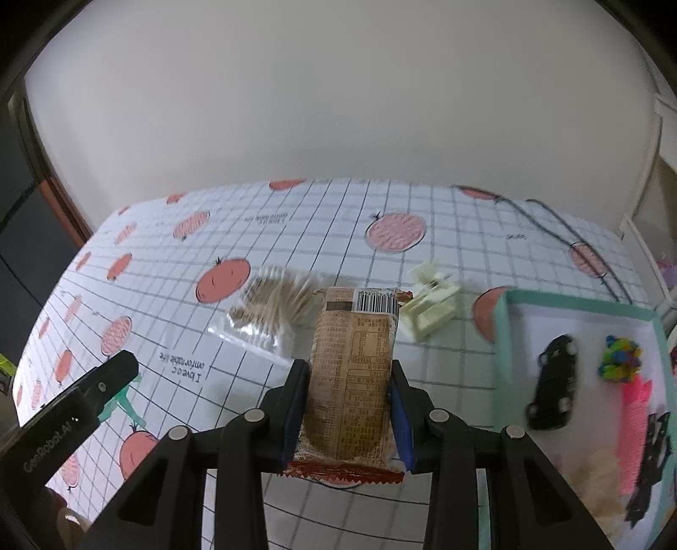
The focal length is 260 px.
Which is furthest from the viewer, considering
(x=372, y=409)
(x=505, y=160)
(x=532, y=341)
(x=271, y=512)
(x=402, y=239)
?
(x=505, y=160)

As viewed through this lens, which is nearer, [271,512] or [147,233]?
[271,512]

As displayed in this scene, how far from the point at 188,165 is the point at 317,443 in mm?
612

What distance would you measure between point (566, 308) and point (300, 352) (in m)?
0.237

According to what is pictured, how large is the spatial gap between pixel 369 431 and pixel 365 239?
0.702 feet

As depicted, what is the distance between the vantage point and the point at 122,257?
362 millimetres

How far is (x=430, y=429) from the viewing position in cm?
7.3

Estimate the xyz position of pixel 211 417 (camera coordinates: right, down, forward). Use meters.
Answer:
(-0.108, 0.097, 0.177)

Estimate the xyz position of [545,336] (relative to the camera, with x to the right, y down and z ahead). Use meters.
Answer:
(0.172, 0.032, 0.171)

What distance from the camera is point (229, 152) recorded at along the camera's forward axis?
0.420m

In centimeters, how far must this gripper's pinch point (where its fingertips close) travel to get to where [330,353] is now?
2.3

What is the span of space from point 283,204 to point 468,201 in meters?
0.253

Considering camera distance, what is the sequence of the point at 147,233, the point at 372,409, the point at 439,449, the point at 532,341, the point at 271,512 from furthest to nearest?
the point at 147,233, the point at 532,341, the point at 271,512, the point at 372,409, the point at 439,449

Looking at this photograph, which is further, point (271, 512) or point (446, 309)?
point (446, 309)

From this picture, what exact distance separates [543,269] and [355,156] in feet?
1.091

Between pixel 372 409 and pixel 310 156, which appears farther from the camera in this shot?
pixel 310 156

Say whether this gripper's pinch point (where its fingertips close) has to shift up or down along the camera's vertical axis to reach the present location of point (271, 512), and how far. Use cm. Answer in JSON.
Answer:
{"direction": "down", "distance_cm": 11.1}

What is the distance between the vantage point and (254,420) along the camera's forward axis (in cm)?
7.4

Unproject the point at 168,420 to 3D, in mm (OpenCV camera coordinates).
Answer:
(-157, 110, 176)

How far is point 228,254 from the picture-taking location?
296 mm

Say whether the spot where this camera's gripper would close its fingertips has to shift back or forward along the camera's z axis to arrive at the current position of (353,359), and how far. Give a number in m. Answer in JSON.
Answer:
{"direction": "back", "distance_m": 0.021}

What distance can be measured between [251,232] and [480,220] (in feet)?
0.940

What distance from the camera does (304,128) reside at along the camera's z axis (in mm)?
366

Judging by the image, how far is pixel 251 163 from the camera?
0.433m

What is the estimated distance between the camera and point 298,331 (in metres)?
0.216

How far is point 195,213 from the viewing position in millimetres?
386

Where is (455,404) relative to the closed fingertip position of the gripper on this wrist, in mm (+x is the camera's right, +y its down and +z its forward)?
(78, 39, 33)
